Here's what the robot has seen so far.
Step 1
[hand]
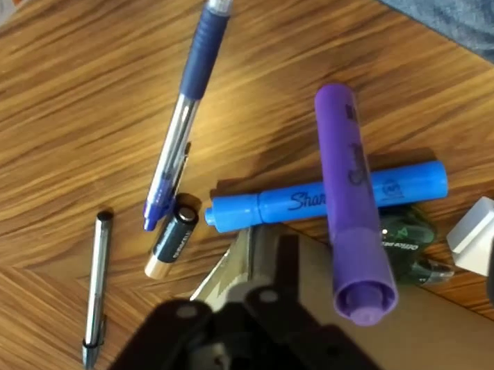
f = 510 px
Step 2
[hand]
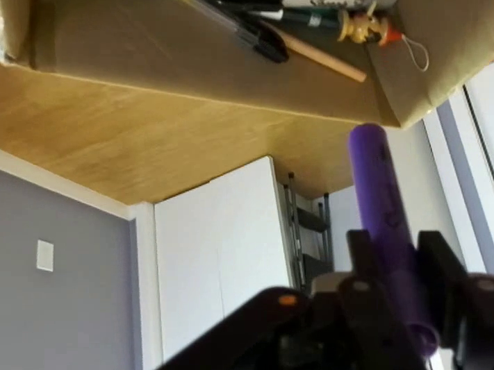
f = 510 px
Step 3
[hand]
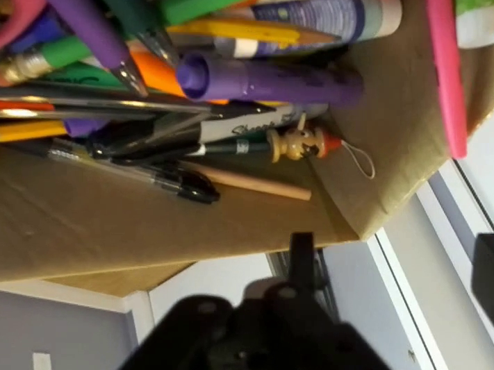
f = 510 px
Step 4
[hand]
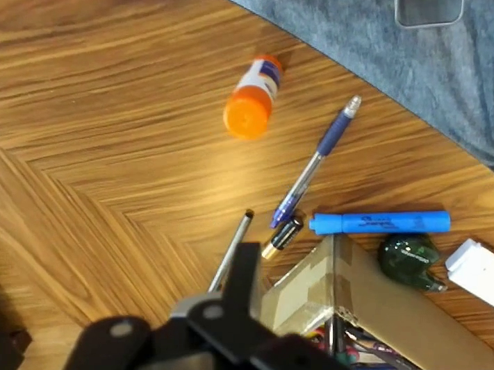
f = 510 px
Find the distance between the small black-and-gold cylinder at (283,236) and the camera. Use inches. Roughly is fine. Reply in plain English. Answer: Seen from the camera, the small black-and-gold cylinder at (283,236) lies at a depth of 18 inches.
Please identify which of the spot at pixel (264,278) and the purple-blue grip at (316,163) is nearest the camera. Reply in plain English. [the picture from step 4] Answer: Of the spot at pixel (264,278) and the purple-blue grip at (316,163), the camera is closer to the purple-blue grip at (316,163).
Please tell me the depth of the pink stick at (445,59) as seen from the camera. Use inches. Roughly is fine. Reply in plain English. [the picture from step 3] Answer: The camera sees the pink stick at (445,59) at a depth of 7 inches.
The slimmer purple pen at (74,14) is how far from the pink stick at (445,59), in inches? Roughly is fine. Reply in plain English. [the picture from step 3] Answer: The straight-line distance between the pink stick at (445,59) and the slimmer purple pen at (74,14) is 5 inches.
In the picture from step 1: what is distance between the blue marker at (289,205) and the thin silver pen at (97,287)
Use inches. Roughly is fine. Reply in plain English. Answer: A string stretched from the blue marker at (289,205) to the thin silver pen at (97,287) would measure 5 inches.
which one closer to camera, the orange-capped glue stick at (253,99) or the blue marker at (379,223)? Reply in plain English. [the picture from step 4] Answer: In the depth comparison of the orange-capped glue stick at (253,99) and the blue marker at (379,223), the closer one is the orange-capped glue stick.
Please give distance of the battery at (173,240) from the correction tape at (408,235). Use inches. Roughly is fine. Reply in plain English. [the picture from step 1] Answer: Between the battery at (173,240) and the correction tape at (408,235), the distance is 5 inches.
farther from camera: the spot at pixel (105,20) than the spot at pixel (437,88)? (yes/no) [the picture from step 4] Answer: no
